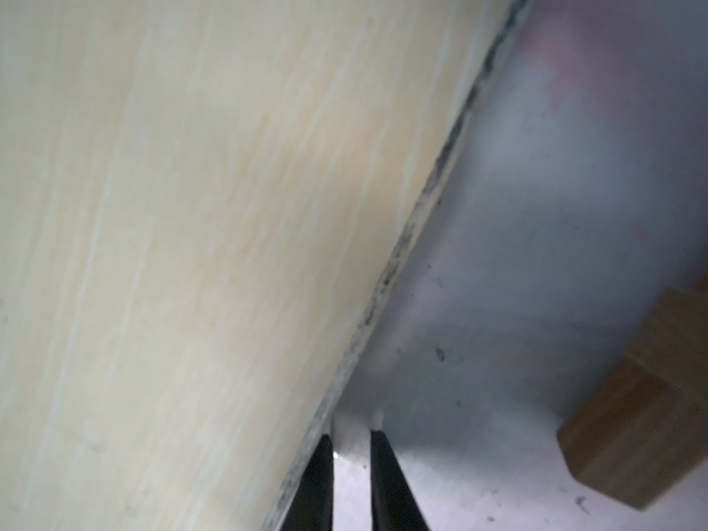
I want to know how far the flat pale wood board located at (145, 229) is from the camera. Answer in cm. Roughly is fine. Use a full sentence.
The distance from the camera to the flat pale wood board located at (145, 229) is 7 cm.
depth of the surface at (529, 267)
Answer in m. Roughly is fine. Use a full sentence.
The surface at (529, 267) has a depth from the camera of 0.09 m.
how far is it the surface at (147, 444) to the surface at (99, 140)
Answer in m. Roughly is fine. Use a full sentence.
The distance from the surface at (147, 444) to the surface at (99, 140) is 0.08 m.
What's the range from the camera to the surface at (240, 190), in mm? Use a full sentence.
Measured from the camera, the surface at (240, 190) is 69 mm away.
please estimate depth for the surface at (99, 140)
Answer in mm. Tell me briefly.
The surface at (99, 140) sits 70 mm from the camera.
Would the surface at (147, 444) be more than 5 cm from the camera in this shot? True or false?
True
